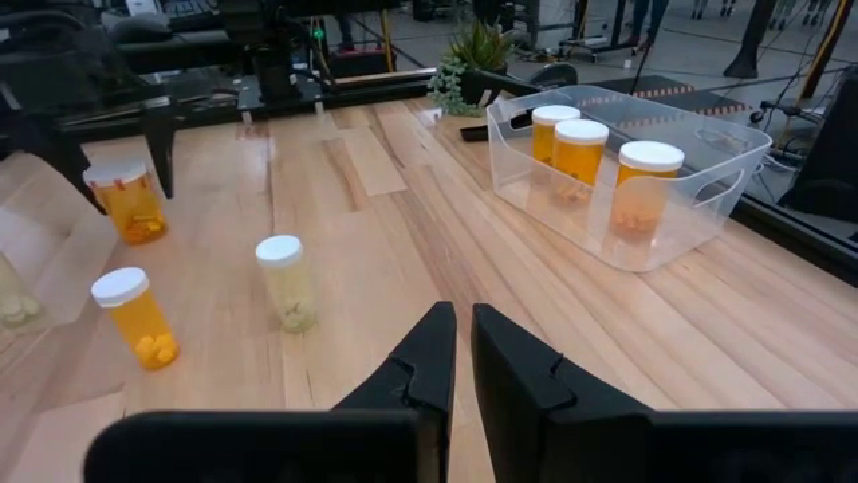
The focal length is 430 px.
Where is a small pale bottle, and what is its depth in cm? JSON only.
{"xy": [282, 260], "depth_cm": 26.3}
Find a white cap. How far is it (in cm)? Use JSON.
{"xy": [653, 156], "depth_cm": 33.2}
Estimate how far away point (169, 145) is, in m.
0.382
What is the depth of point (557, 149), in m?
0.381
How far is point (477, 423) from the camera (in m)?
0.235
